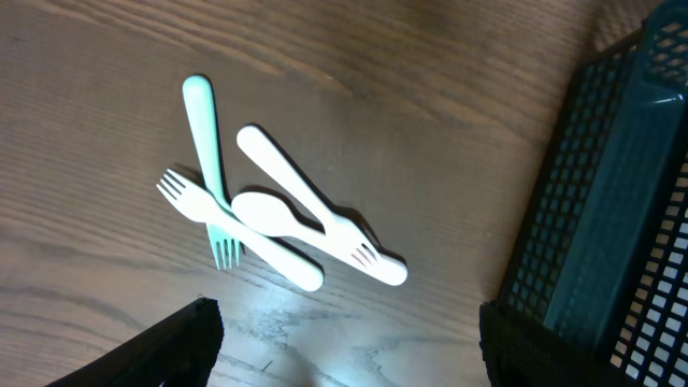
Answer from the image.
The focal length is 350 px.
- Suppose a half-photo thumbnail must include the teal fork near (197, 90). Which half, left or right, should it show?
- left
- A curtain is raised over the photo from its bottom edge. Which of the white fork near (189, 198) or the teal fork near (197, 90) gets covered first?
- the white fork
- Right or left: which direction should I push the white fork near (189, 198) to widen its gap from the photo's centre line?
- left
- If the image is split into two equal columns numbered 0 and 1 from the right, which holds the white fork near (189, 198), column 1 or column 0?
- column 1
